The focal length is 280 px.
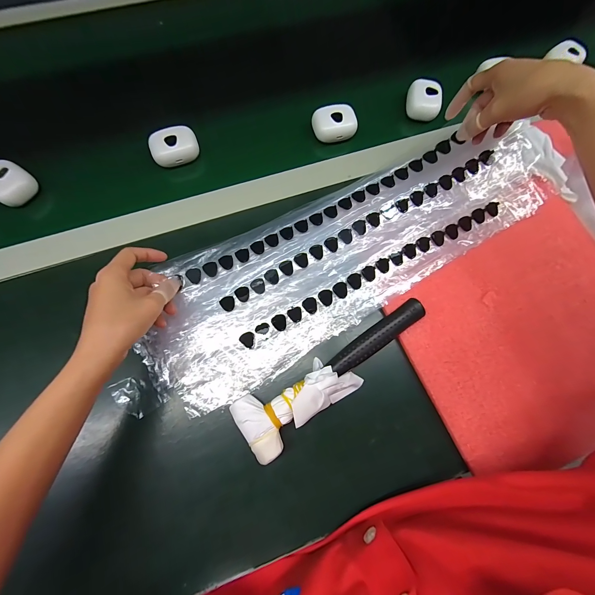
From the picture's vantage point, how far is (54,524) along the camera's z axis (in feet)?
0.789

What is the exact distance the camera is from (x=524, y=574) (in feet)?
0.516

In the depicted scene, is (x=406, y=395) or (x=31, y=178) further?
(x=31, y=178)

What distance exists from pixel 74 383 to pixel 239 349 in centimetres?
13.6

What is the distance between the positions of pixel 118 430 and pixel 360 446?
24.0 centimetres

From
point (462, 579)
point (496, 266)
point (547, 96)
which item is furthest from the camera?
point (496, 266)

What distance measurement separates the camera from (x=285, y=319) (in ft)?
0.996

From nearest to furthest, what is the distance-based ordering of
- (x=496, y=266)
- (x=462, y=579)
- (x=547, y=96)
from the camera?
(x=462, y=579), (x=547, y=96), (x=496, y=266)

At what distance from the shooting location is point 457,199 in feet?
1.102

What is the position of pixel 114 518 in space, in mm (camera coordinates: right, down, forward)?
(-165, 199, 254)

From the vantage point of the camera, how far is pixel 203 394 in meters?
0.286

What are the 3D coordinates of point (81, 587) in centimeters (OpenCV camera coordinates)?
(-17.6, 23.6, 23.0)

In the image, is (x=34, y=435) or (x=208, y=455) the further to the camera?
(x=208, y=455)

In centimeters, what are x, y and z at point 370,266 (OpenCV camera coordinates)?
(8.2, -3.5, 31.8)

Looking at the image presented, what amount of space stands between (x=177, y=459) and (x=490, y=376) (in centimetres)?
32.7

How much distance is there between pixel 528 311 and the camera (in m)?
0.314

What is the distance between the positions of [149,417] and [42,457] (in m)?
0.100

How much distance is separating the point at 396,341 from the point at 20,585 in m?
0.381

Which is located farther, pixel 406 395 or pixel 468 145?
pixel 468 145

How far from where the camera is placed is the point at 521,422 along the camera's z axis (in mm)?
280

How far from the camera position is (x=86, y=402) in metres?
0.214

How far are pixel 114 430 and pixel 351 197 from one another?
1.166 ft

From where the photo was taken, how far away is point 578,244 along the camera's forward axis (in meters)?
0.324
